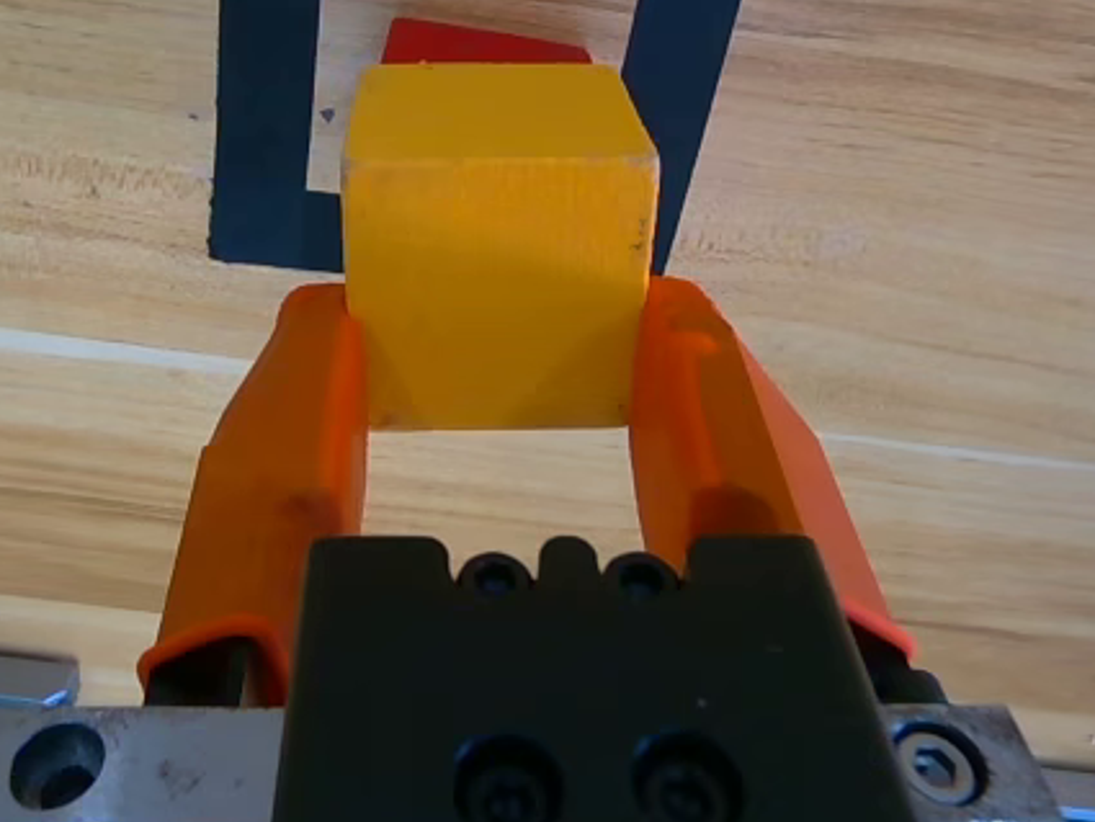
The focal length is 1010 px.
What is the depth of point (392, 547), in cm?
8.2
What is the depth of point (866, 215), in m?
0.219
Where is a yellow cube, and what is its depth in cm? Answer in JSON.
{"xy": [501, 181], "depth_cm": 12.6}
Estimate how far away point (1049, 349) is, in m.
0.235
